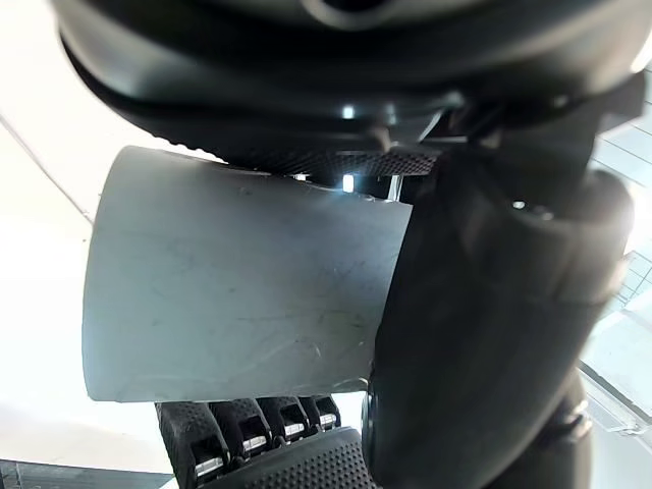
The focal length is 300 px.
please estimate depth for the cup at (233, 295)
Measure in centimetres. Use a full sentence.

The camera is separated from the cup at (233, 295) by 6.9 centimetres.

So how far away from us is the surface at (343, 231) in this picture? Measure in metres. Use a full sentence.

From the lens, the surface at (343, 231) is about 0.076 metres away.

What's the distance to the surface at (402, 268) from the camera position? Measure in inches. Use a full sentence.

The z-distance from the camera to the surface at (402, 268) is 2.5 inches.

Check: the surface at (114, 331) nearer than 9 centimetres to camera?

yes

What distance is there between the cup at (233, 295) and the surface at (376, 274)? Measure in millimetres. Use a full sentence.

The cup at (233, 295) and the surface at (376, 274) sit about 34 millimetres from each other.

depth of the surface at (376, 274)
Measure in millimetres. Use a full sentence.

The depth of the surface at (376, 274) is 77 millimetres.

